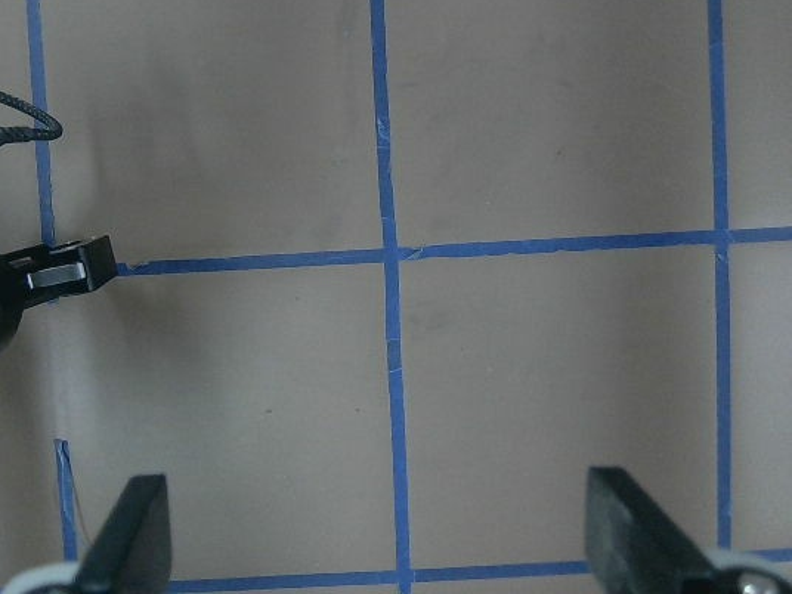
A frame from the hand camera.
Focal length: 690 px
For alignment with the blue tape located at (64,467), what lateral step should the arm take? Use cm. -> left: 20
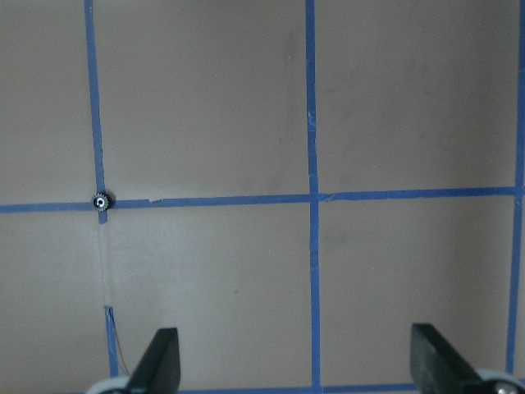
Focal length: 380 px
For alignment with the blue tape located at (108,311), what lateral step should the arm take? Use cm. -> left: 20
